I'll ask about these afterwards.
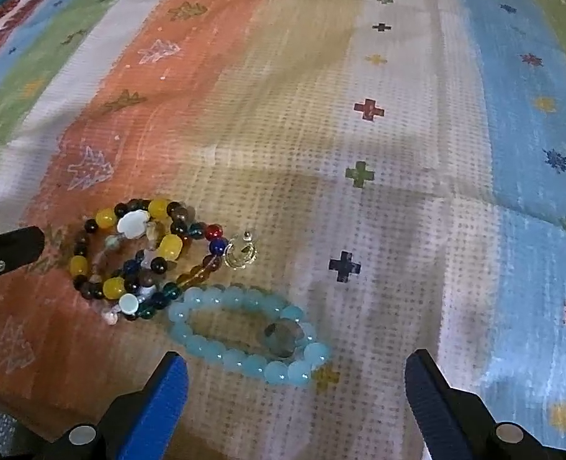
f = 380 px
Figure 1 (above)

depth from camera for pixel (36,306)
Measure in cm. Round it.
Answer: The camera's distance to pixel (36,306) comes out to 20 cm.
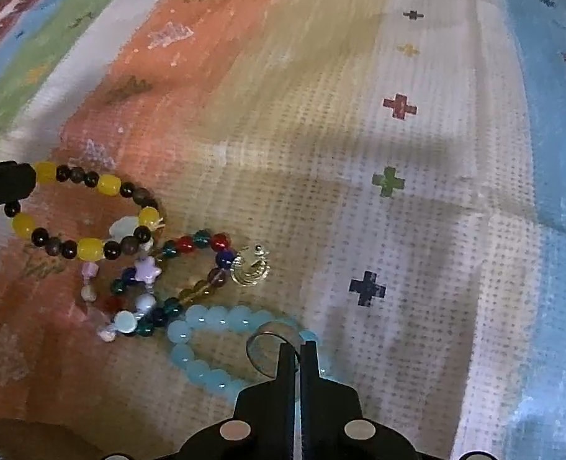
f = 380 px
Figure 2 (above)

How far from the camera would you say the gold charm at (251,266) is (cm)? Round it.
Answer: In this image, the depth of the gold charm at (251,266) is roughly 18 cm.
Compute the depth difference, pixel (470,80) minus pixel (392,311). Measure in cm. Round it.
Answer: With pixel (392,311) set to zero depth, pixel (470,80) sits at 6 cm.
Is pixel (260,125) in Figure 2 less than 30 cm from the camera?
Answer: Yes.
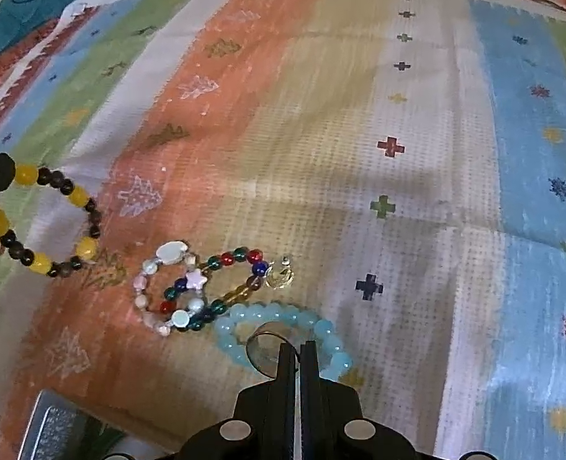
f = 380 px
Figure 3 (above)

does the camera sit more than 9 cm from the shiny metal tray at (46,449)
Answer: Yes.
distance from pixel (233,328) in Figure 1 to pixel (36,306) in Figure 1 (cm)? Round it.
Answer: The 3D distance between pixel (233,328) in Figure 1 and pixel (36,306) in Figure 1 comes to 13 cm.
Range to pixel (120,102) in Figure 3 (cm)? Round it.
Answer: Seen from the camera, pixel (120,102) in Figure 3 lies at a depth of 37 cm.
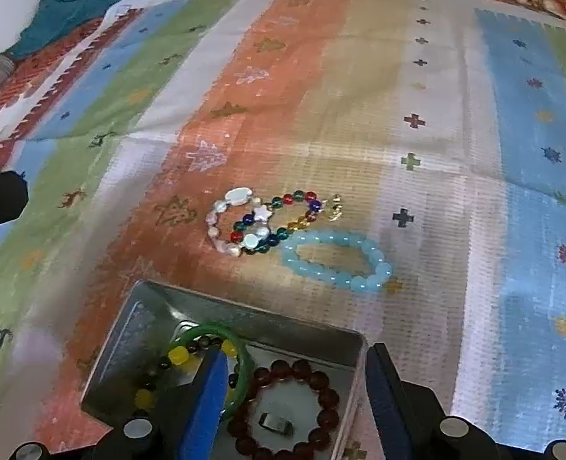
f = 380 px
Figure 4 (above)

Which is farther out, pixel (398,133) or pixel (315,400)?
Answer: Out of pixel (398,133) and pixel (315,400), the one further from the camera is pixel (398,133).
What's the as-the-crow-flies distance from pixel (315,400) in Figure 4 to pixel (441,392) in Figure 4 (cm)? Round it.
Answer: The straight-line distance between pixel (315,400) in Figure 4 and pixel (441,392) in Figure 4 is 8 cm.
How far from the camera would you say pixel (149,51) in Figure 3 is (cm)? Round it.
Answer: The range from the camera to pixel (149,51) in Figure 3 is 41 cm.
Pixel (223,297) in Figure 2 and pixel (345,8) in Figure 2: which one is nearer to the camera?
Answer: Between pixel (223,297) in Figure 2 and pixel (345,8) in Figure 2, the one closer to the camera is pixel (223,297) in Figure 2.
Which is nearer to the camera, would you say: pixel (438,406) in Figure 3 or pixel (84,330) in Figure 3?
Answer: Comparing how far pixel (438,406) in Figure 3 and pixel (84,330) in Figure 3 are from the camera, the nearer is pixel (438,406) in Figure 3.
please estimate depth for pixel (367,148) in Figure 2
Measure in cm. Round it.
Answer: The camera is separated from pixel (367,148) in Figure 2 by 20 cm.
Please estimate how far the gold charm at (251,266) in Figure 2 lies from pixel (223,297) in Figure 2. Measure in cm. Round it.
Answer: The gold charm at (251,266) in Figure 2 and pixel (223,297) in Figure 2 are 2 cm apart.
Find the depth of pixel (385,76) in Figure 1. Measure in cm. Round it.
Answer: Pixel (385,76) in Figure 1 lies at roughly 26 cm from the camera.
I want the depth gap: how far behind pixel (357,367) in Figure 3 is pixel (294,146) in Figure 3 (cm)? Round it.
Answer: The depth of pixel (294,146) in Figure 3 exceeds that of pixel (357,367) in Figure 3 by 9 cm.
